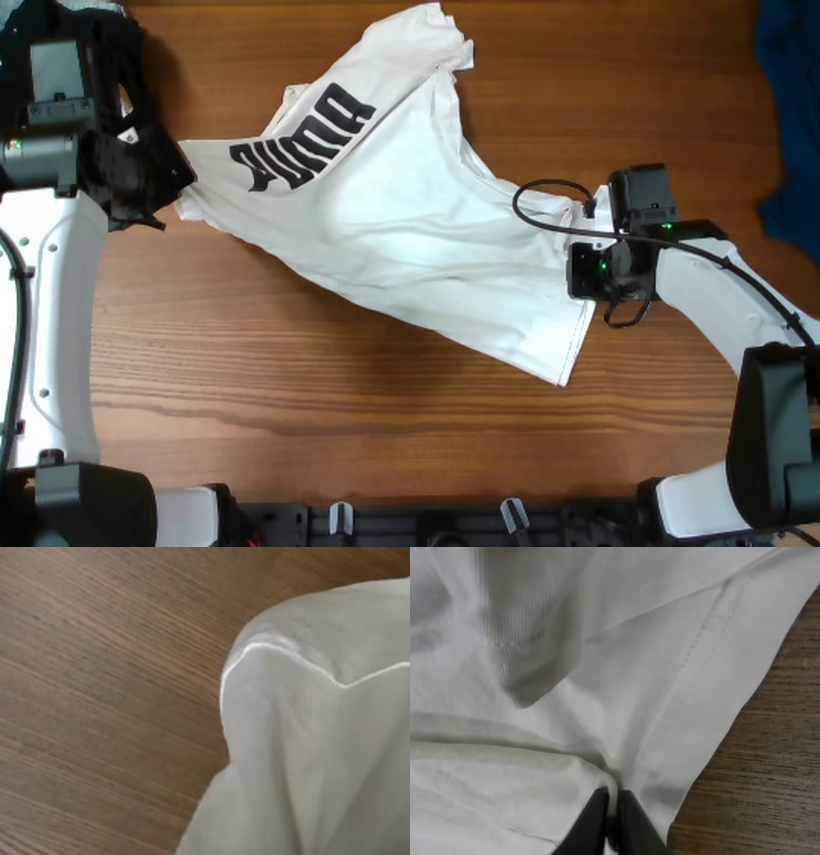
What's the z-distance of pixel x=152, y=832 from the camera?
12.2 in
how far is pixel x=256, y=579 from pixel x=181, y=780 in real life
5.1 in
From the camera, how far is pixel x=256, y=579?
12.1 in
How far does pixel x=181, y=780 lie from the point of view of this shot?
12.1 in
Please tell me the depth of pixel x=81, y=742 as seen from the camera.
12.2 in
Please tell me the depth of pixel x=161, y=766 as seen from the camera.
12.1 in
